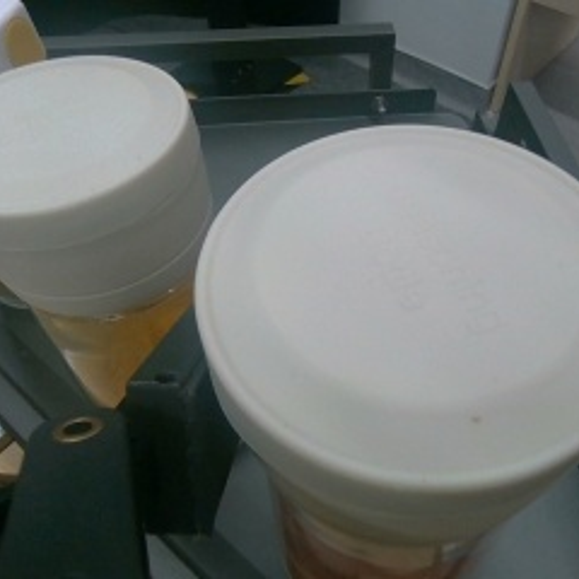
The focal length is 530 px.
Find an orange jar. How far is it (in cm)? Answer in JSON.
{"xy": [66, 182], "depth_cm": 9.6}
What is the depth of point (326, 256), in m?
0.067
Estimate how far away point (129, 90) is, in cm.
11.2
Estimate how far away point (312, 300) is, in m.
0.063
